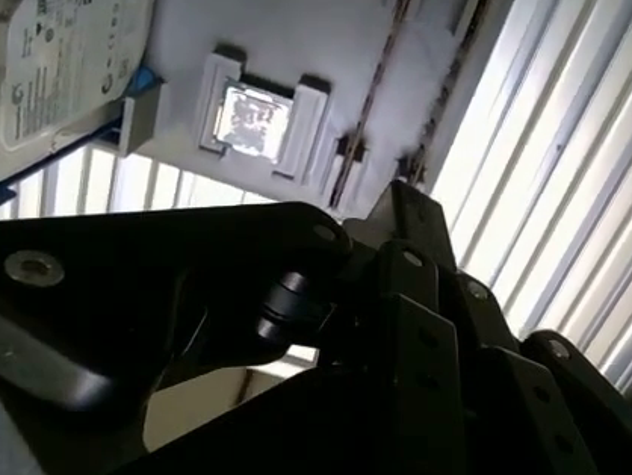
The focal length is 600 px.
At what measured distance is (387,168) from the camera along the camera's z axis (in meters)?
0.337

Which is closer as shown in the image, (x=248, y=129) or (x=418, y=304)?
(x=418, y=304)

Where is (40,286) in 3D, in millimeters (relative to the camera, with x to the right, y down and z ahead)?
(-34, 6, 78)

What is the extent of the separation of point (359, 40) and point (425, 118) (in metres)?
0.055

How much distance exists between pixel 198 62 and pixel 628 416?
0.284 meters

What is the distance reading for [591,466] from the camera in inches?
2.96

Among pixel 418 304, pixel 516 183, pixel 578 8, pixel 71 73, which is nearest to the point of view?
pixel 418 304

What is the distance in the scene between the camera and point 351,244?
4.78 inches

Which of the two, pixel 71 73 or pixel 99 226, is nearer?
pixel 99 226

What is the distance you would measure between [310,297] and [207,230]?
0.073 feet

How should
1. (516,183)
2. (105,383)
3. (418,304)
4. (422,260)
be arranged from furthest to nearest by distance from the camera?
(516,183) > (422,260) > (418,304) > (105,383)

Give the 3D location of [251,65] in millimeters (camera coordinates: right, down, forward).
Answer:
(-33, -91, 322)

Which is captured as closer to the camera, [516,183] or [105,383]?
[105,383]

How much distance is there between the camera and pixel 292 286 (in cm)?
10.7

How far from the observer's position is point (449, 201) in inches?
13.73

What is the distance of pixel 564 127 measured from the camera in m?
0.320

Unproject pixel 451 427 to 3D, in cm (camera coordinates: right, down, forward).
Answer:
(1.7, 2.4, 7.3)

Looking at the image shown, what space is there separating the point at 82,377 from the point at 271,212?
0.161ft

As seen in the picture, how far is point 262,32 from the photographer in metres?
0.313

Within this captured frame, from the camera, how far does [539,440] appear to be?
77 millimetres

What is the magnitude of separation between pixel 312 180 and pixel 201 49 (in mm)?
91

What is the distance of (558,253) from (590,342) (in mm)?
74

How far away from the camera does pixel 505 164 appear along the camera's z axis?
0.334m
